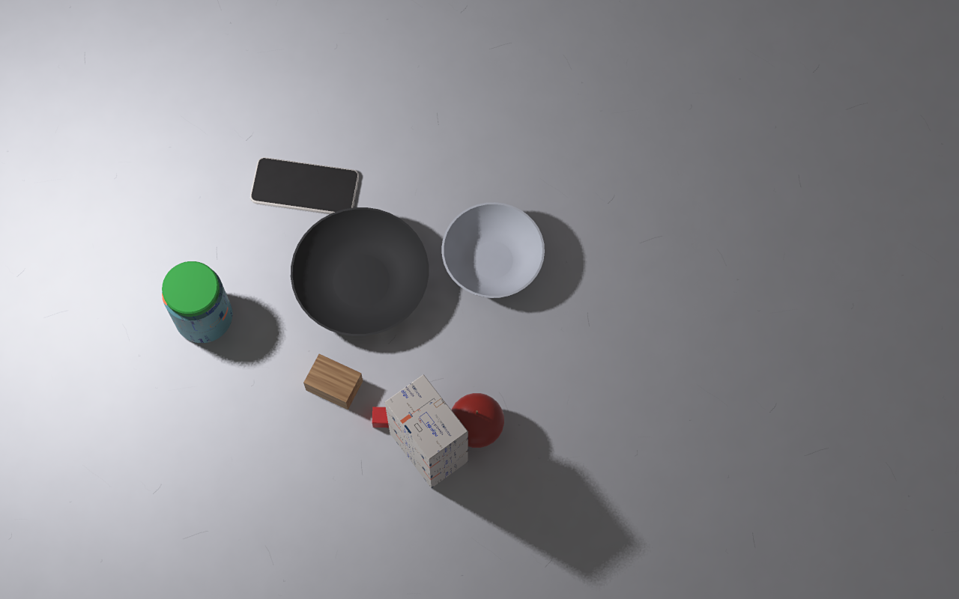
Estimate how far from the lens the block located at (379, 417) is. (Unit: m)
2.13 m
Tell me how far into the scene the bowl located at (359, 271) sits, measured from the camera. (Unit: m)
2.22 m
how far away is the phone located at (303, 186) from the camera in this shot
(Unit: m)
2.26 m
I want to know how far the spot at pixel (348, 314) is from the camera. (Unit: m)
2.20 m
I'd like to know the distance between the jar located at (196, 302) and the phone located at (303, 186). (Unit: m)
0.27 m
If I'm looking through this camera, how far away is the jar located at (196, 302) (m)?
2.08 m
What distance is the spot at pixel (396, 268) from the camera at (m)?
2.23 m
